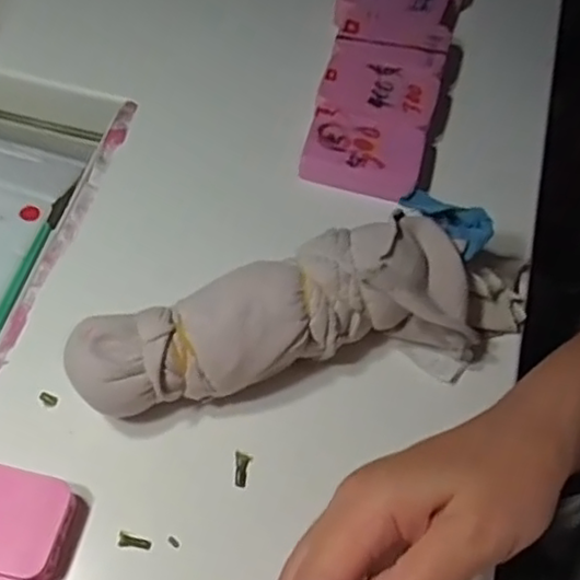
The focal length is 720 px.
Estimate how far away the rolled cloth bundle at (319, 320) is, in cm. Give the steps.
Edges: (62, 355), (527, 285)
Actual span ≈ 23.1 cm
Span in the image = √((527 − 62)² + (355 − 285)²) = 470 px
Depth = focal length × actual span ÷ span in the image = 720 × 23.1 ÷ 470 = 35.4 cm
